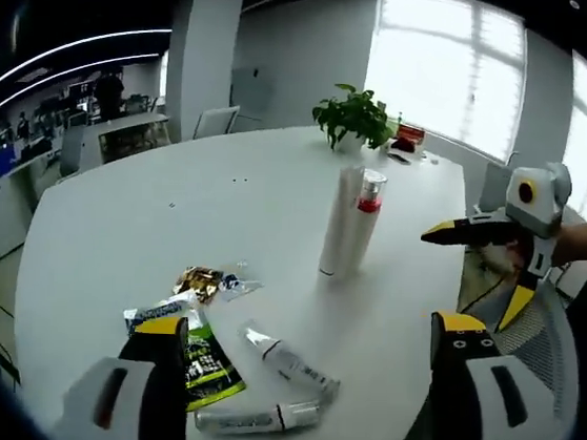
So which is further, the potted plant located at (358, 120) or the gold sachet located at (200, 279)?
The potted plant.

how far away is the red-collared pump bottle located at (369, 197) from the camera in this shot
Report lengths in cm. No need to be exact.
29 cm.

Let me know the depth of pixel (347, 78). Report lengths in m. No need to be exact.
2.22 m.

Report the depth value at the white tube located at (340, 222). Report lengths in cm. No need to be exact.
26 cm.

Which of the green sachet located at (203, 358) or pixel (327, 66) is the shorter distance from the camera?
The green sachet located at (203, 358).

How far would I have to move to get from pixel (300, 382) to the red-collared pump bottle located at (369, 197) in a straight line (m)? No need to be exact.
0.25 m.

